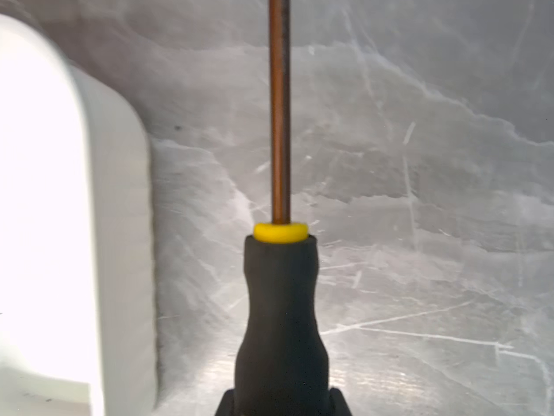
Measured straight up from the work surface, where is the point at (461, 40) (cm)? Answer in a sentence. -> Its height is 0.0 cm.
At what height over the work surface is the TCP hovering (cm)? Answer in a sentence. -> The tips are 9.5 cm up.
